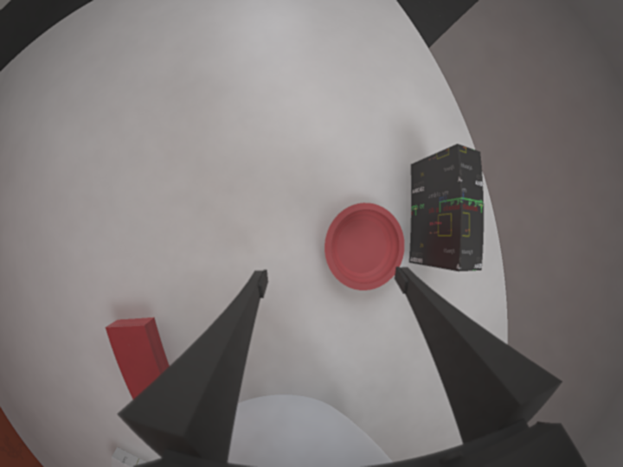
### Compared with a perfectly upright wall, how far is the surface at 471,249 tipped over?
90 deg

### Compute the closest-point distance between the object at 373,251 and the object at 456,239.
1.1 centimetres

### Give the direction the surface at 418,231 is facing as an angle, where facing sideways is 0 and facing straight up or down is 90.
0 deg

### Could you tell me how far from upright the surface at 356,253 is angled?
90 deg

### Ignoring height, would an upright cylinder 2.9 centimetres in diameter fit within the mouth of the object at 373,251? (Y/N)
Y

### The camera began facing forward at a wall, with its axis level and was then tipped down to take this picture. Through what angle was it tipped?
79 deg

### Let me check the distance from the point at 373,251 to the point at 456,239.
6.2 centimetres

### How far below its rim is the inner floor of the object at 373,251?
0.8 centimetres

